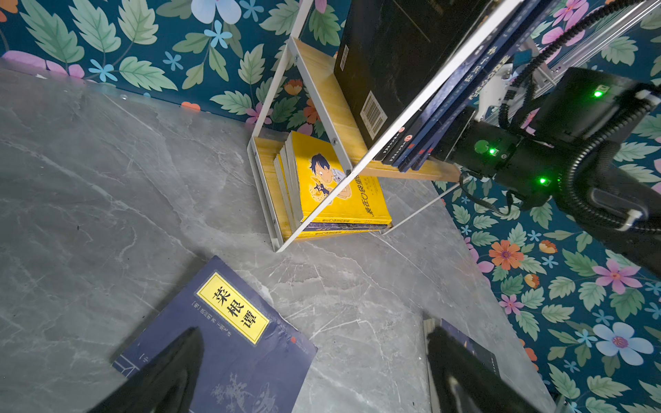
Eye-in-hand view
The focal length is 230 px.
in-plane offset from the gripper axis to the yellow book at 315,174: 0.1 inches to the right; 1.4 inches down
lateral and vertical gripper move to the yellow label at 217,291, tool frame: 4.7 inches to the left; 4.8 inches down
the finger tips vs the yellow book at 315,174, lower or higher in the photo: Lower
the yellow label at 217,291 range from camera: 11.1 inches
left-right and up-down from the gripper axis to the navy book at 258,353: 2.7 inches to the left; 7.3 inches down
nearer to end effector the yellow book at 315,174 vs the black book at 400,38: The black book
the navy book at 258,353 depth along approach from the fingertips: 4.6 inches
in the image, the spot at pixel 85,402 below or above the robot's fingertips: Below
